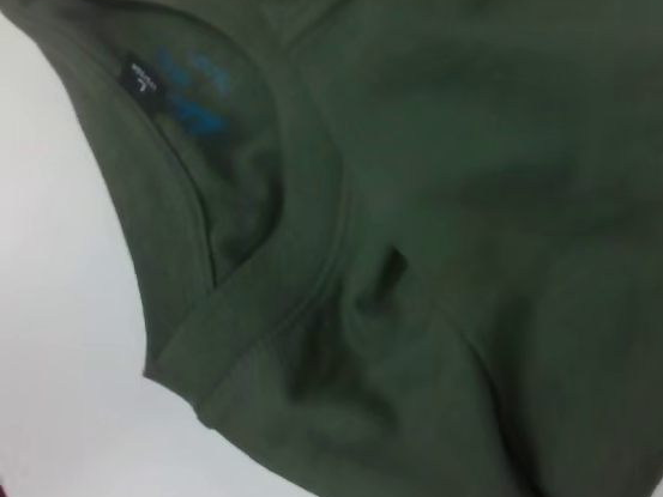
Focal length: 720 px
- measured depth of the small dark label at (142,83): 25 cm.
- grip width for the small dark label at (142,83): 1 cm.
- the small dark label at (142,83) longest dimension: 2 cm.
